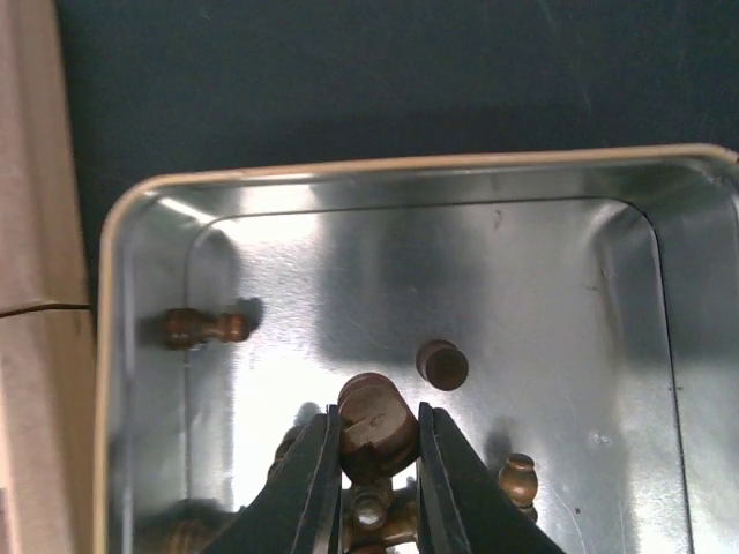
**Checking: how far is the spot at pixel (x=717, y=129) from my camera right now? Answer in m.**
0.177 metres

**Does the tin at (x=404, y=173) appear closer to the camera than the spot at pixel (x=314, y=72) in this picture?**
yes

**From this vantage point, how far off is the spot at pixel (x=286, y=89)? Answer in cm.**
18.7 centimetres

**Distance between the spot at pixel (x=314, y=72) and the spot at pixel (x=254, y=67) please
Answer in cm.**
2.6 centimetres

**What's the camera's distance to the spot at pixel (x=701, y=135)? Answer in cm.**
17.7 centimetres

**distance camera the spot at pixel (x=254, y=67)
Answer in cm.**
18.9 centimetres

